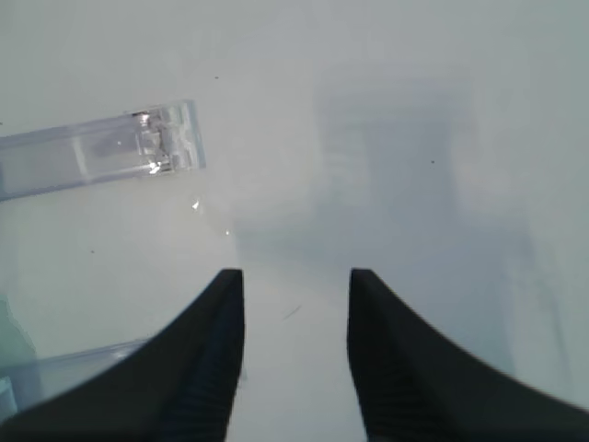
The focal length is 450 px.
Operator: Give the 3D distance separating the spot at pixel (2, 259) and the spot at pixel (40, 337). (Unit: centimeters)
Robot: 4.8 centimetres
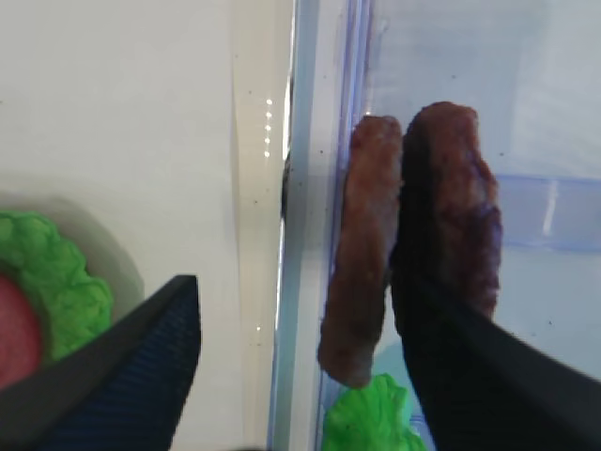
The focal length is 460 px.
Operator: Give the 3D distance separating the spot at pixel (202, 111) and the spot at pixel (54, 136). (Unit: centimeters)
Robot: 6.7 centimetres
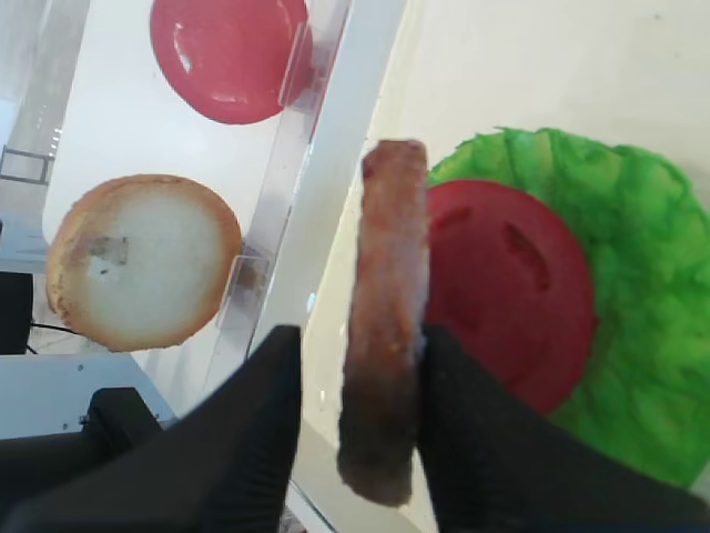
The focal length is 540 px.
Operator: Give the 3D distance separating the spot at pixel (642, 388) and the spot at pixel (105, 327). (Unit: centimeters)
Robot: 23.6 centimetres
